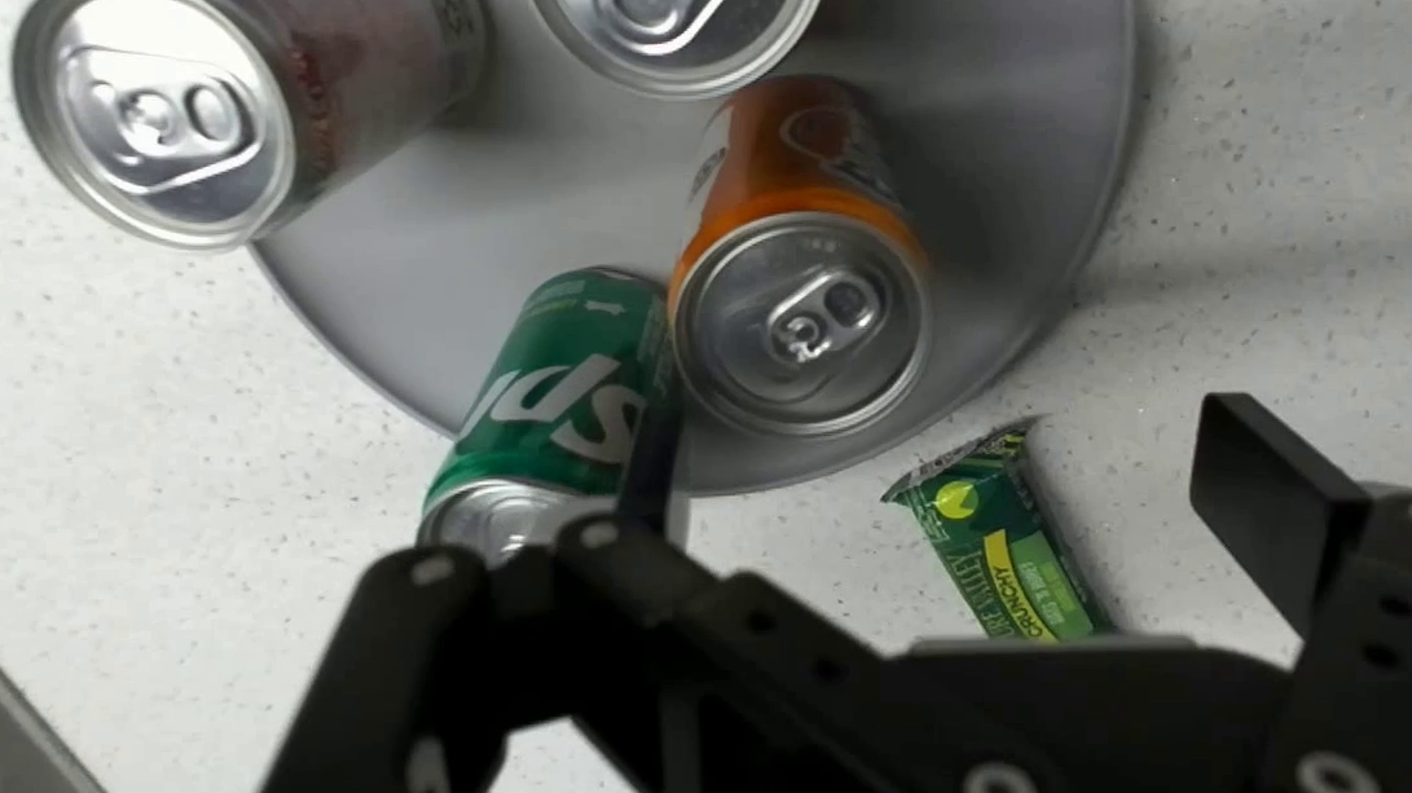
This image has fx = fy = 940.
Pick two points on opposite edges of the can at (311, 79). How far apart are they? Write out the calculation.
Physical span ≈ 10.7 cm
Endpoints: (25, 124), (484, 52)
Span in the image = √((484 − 25)² + (124 − 52)²) = 465 px
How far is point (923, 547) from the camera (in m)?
0.358
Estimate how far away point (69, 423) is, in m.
0.345
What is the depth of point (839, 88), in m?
0.266
